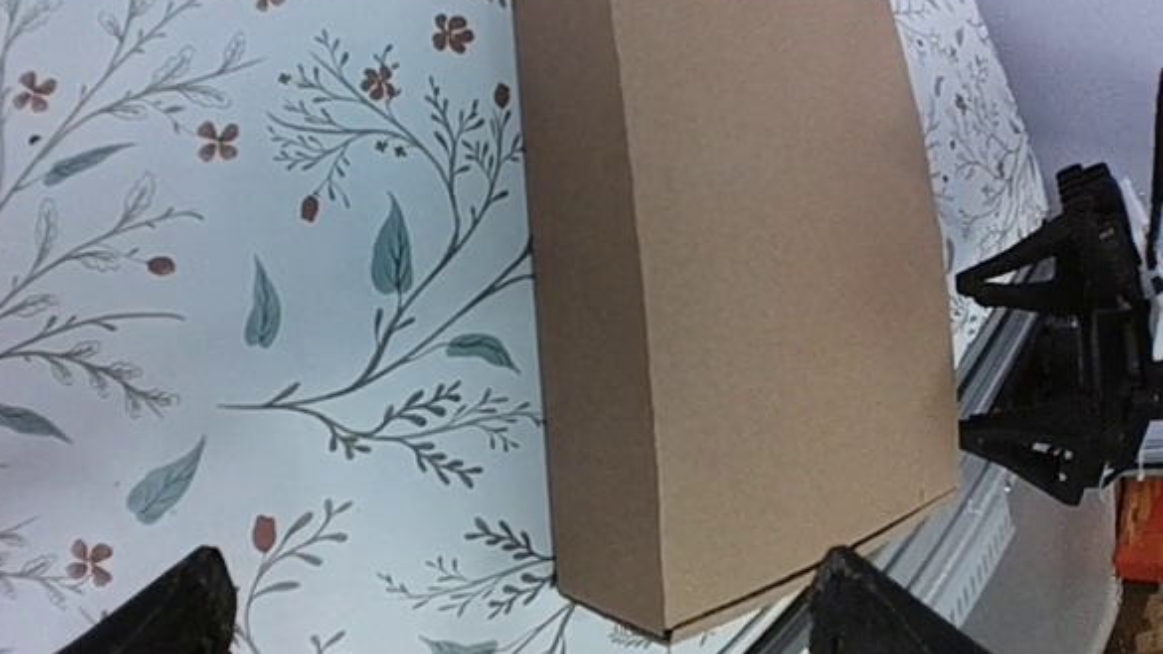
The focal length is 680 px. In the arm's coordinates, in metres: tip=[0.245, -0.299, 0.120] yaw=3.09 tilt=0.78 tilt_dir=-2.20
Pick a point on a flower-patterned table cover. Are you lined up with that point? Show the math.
Flower-patterned table cover: pixel (211, 259)
Spot straight below the gripper: (338, 487)
Gap right in the image ≈ -0.041 m
Gap up in the image ≈ 0.068 m
Image right, in the arm's axes = (cos(yaw), sin(yaw)) = (cos(3.09), sin(3.09)) = (-0.999, 0.052)
Image up, in the arm's axes = (-sin(yaw), cos(yaw)) = (-0.052, -0.999)
Move = gap right × image right + gap up × image up = -0.041 × (-0.999, 0.052) + 0.068 × (-0.052, -0.999) = (0.037, -0.070) m
Target = tip + move = (0.245, -0.299) + (0.037, -0.070) = (0.282, -0.369) m
Length of the move = √(0.037² + (-0.070)²) = 0.079 m
Lined up (within 0.02 m)? 0.079 ≥ 0.02, so no
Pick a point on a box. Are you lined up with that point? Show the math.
Box: pixel (746, 323)
Spot straight below the gripper: (338, 487)
Gap right in the image ≈ 0.107 m
Gap up in the image ≈ 0.051 m
Image right, in the arm's axes = (cos(yaw), sin(yaw)) = (cos(3.09), sin(3.09)) = (-0.999, 0.052)
Image up, in the arm's axes = (-sin(yaw), cos(yaw)) = (-0.052, -0.999)
Move = gap right × image right + gap up × image up = 0.107 × (-0.999, 0.052) + 0.051 × (-0.052, -0.999) = (-0.110, -0.045) m
Target = tip + move = (0.245, -0.299) + (-0.110, -0.045) = (0.135, -0.344) m
Length of the move = √((-0.110)² + (-0.045)²) = 0.119 m
Lined up (within 0.02 m)? 0.119 ≥ 0.02, so no
